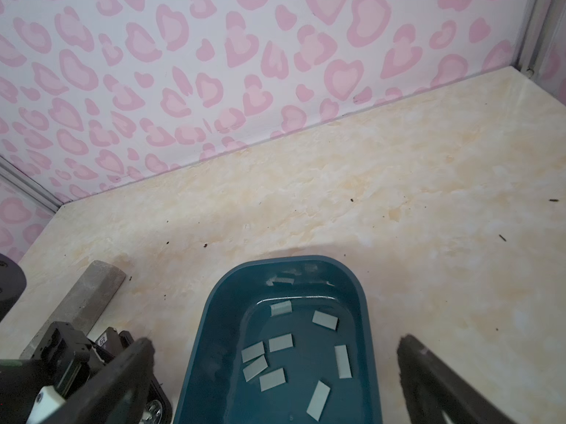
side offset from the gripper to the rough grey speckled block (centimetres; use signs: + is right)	-28
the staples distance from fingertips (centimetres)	19
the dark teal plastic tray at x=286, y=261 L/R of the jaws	right
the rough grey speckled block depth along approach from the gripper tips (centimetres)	23
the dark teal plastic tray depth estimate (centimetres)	26
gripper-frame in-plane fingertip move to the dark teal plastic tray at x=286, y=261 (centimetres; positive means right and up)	2, -8
